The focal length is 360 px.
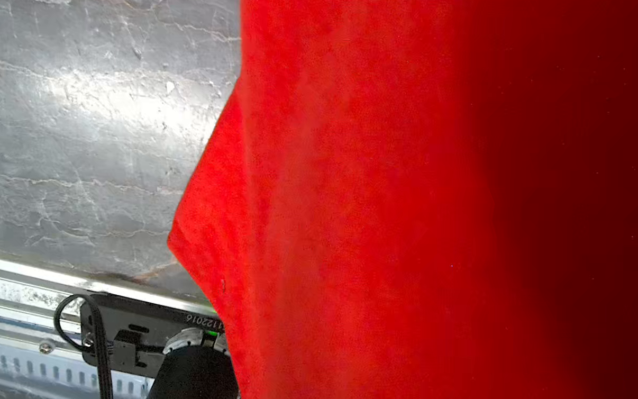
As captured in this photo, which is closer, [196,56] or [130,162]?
[196,56]

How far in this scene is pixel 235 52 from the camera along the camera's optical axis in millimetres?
193

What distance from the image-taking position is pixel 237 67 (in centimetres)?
19.7

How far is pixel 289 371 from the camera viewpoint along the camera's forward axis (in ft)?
0.307

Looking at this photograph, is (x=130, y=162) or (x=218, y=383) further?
(x=218, y=383)

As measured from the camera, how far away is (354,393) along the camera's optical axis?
0.077 meters

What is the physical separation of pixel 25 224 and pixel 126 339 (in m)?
0.107

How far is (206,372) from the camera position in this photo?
26.7 cm

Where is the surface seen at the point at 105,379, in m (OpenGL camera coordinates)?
(-0.173, -0.135, -0.310)

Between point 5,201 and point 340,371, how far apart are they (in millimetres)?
280

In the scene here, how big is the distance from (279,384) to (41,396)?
1.243 ft

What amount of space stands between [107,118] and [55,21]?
53 millimetres

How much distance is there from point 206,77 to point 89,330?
211mm

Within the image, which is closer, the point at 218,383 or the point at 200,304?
the point at 218,383

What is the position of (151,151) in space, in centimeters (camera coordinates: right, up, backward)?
(-10.5, 3.0, -22.7)

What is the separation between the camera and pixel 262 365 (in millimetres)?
113

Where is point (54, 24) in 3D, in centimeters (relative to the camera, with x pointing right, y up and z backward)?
(-14.4, 9.0, -19.2)

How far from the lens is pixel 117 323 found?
0.930 feet

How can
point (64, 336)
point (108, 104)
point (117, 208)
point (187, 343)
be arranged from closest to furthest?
point (108, 104), point (117, 208), point (187, 343), point (64, 336)

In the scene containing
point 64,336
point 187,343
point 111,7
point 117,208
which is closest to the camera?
point 111,7

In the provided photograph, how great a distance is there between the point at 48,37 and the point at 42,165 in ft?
0.263

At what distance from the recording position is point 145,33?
191 mm

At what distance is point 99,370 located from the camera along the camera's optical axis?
305 mm
